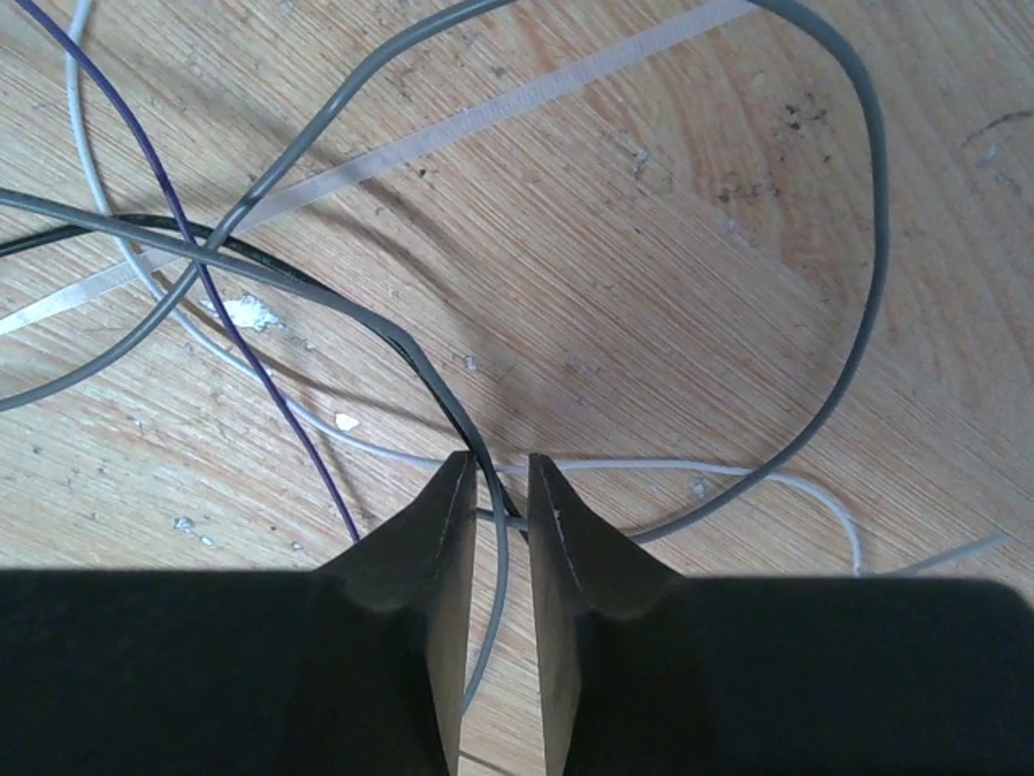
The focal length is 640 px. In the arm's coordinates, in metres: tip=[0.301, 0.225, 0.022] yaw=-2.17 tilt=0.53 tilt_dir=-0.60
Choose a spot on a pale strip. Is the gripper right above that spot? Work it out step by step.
Pale strip: pixel (461, 125)
Where the gripper would land: (498, 446)
Gap right in the image ~ -0.006 m
Gap up in the image ~ 0.075 m
Image right, in the arm's axes = (cos(yaw), sin(yaw)) = (cos(-2.17), sin(-2.17)) = (-0.564, -0.826)
Image up, in the arm's axes = (-sin(yaw), cos(yaw)) = (0.826, -0.564)
Move = gap right * image right + gap up * image up = -0.006 * (-0.564, -0.826) + 0.075 * (0.826, -0.564) = (0.065, -0.037) m
New position = tip + move = (0.301, 0.225) + (0.065, -0.037) = (0.366, 0.188) m
Distance to move = sqrt(0.065**2 + (-0.037)**2) = 0.075 m
Lined up (within 0.02 m)? 0.075 >= 0.02, so no
